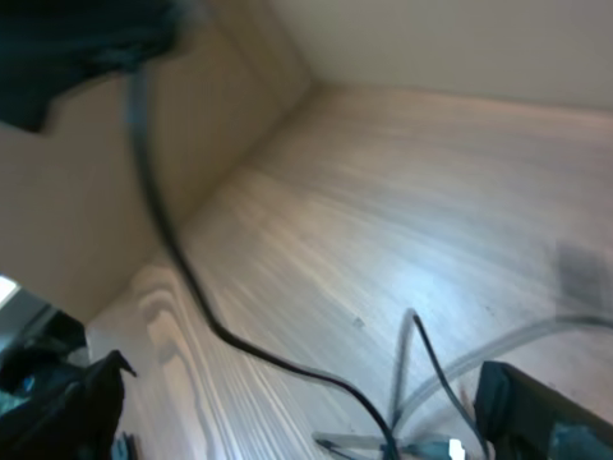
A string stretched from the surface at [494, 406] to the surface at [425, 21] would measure 624 millimeters.
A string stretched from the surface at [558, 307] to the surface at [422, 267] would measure 155 millimeters.
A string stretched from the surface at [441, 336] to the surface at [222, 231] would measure 511 millimeters.
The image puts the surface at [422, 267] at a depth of 509 millimeters.
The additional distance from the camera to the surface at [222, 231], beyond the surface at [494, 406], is 742 millimeters.
